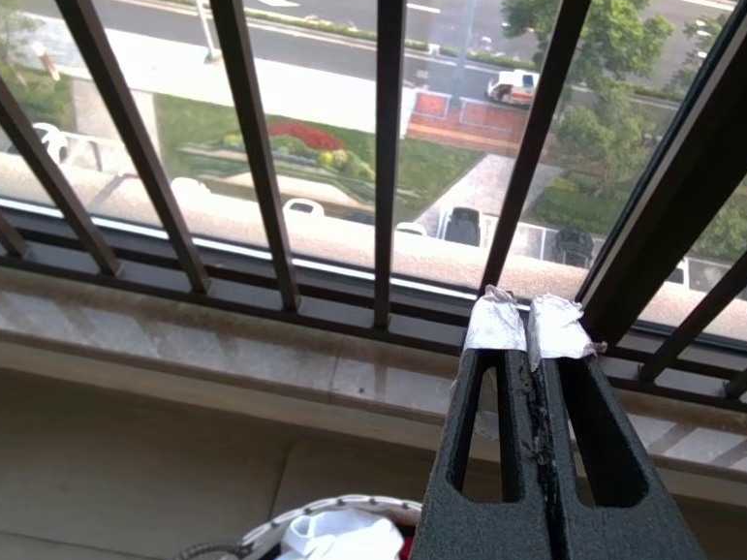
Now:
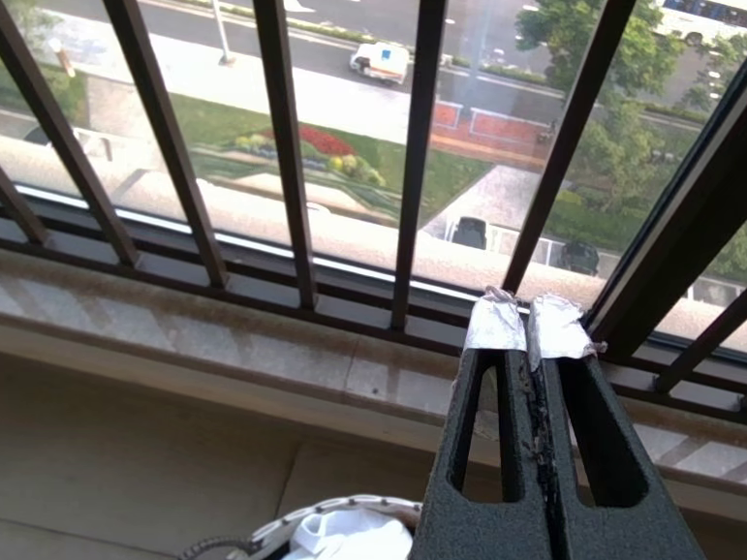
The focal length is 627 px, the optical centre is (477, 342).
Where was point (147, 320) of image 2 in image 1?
[132, 327]
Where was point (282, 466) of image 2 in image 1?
[274, 468]
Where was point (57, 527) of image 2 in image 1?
[52, 537]
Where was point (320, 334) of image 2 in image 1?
[304, 336]
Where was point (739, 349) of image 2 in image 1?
[724, 334]
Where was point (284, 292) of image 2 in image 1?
[266, 295]
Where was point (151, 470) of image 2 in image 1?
[143, 476]
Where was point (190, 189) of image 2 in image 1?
[165, 196]
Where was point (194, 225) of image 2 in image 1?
[170, 229]
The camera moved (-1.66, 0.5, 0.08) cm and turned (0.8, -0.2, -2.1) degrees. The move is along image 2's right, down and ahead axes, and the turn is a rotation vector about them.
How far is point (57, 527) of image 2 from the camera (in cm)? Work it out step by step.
In image 1: (52, 537)
Lens distortion: too large to triangulate
Depth by eye ~ 82.2 cm
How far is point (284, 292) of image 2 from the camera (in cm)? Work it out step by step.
In image 1: (266, 295)
Lens distortion: small
With the camera's turn undone = (266, 295) rotated by (-0.8, 0.2, 2.1) degrees = (270, 296)
Parallax in x = 270 - 284 = -14 px
Pixels from centre = 270 - 477 = -207 px
Depth = (focal length * move right - pixels from centre * move ahead) / parallax = (627 * (-1.66) - (-207) * 0.08) / (-14) = (-1040.82 - (-16.56)) / (-14) = -1024.26 / (-14) = 73.2 cm
